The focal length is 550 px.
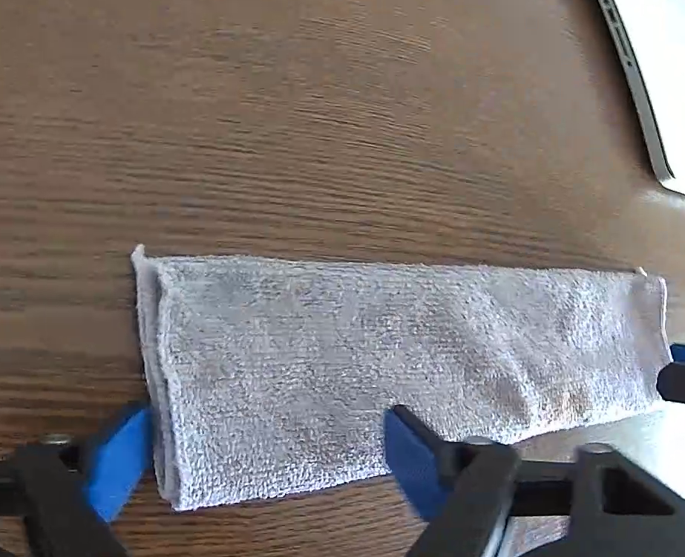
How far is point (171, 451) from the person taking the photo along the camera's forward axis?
17.5cm

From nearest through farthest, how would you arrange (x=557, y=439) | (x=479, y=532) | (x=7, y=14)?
1. (x=479, y=532)
2. (x=7, y=14)
3. (x=557, y=439)

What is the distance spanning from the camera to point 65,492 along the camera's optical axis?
72 millimetres

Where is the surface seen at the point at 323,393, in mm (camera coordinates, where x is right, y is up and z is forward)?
(-7, -44, 211)

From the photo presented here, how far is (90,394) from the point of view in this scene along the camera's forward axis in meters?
0.17

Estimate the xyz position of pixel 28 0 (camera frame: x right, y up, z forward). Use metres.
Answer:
(-0.128, 0.119, 0.186)

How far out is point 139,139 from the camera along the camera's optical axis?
0.653 ft

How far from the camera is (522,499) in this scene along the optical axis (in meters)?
0.09

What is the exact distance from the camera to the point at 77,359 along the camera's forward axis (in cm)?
17.3

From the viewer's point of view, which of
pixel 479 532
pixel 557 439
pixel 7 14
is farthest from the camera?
pixel 557 439

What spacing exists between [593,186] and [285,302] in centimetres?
23.5

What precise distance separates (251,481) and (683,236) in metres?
0.39

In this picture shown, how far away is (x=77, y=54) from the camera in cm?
19.3

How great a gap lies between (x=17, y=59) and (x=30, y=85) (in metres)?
0.01

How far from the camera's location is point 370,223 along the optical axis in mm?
241

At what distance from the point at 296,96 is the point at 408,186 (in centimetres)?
6.6

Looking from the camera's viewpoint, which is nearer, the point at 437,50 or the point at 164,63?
the point at 164,63

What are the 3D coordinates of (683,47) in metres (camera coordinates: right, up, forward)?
(0.359, 0.231, 0.456)

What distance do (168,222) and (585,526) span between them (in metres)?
0.17

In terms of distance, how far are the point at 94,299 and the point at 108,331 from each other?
12mm

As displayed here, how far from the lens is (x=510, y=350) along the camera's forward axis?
265 millimetres

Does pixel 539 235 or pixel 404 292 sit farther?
pixel 539 235

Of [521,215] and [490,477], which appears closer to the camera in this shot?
[490,477]
